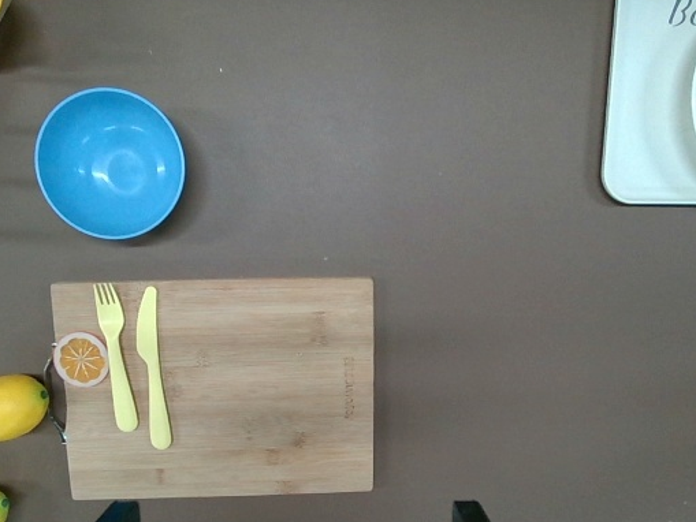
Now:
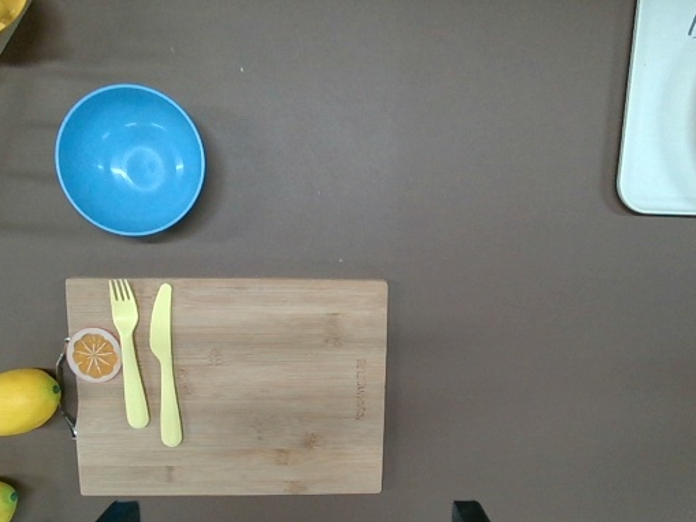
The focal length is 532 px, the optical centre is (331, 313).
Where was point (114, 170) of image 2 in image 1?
[95, 174]
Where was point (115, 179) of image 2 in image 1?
[97, 183]
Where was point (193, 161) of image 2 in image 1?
[174, 163]
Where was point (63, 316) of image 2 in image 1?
[49, 321]
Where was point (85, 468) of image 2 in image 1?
[76, 472]
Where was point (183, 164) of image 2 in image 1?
[165, 166]
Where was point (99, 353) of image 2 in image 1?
[86, 357]
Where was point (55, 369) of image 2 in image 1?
[43, 375]
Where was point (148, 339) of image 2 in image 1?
[134, 342]
